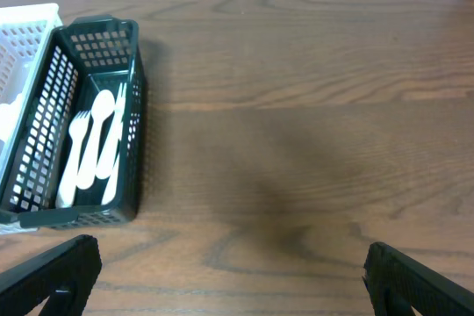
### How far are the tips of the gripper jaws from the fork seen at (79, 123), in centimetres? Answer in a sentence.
The separation between the fingertips and the fork seen at (79, 123) measures 38.9 cm.

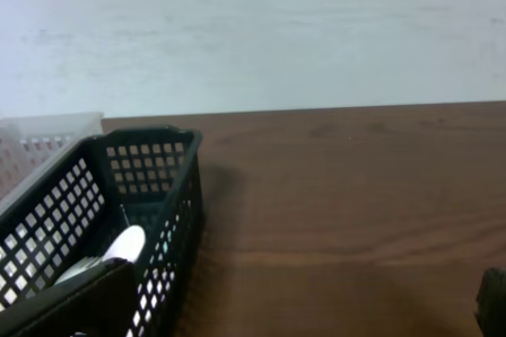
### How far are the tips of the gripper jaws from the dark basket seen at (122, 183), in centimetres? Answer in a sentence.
The separation between the fingertips and the dark basket seen at (122, 183) measures 35.9 cm.

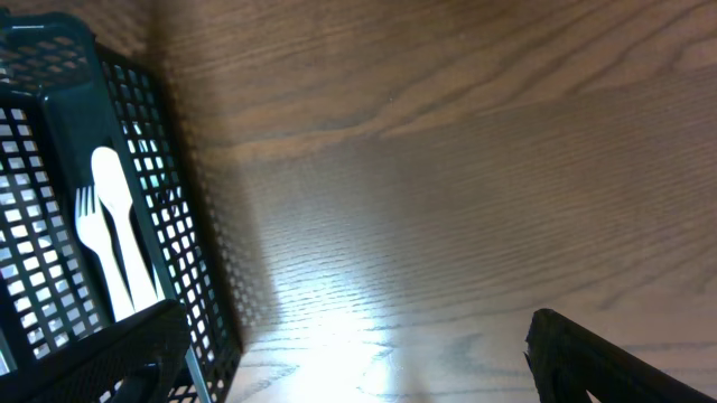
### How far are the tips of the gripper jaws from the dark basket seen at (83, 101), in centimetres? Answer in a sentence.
The separation between the fingertips and the dark basket seen at (83, 101) measures 31.6 cm.

